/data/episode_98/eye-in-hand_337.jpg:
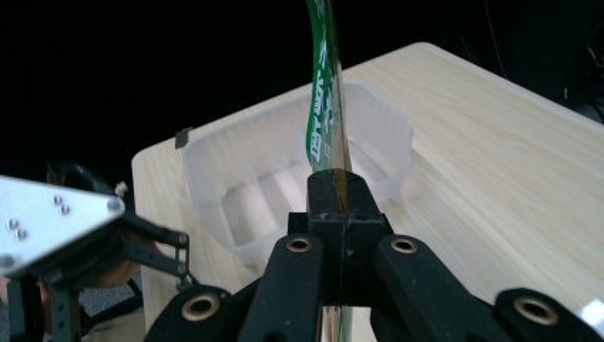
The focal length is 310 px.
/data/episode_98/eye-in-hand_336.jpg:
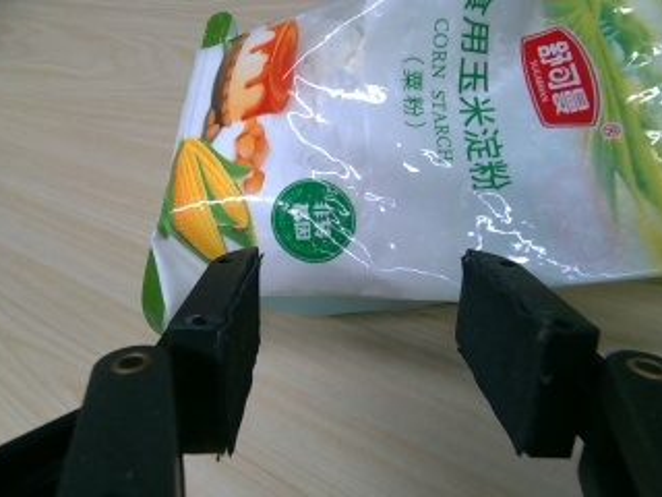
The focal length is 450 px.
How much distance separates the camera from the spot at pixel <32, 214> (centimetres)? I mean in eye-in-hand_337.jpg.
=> About 17.2 centimeters.
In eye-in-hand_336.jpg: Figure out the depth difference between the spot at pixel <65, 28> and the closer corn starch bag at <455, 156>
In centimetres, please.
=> About 18.6 centimeters.
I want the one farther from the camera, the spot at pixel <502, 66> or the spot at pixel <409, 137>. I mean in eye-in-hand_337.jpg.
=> The spot at pixel <502, 66>.
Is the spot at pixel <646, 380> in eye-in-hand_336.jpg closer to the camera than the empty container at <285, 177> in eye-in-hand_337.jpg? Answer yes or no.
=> Yes.
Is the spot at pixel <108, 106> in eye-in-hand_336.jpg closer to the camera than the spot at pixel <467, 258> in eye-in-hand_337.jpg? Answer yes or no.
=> Yes.
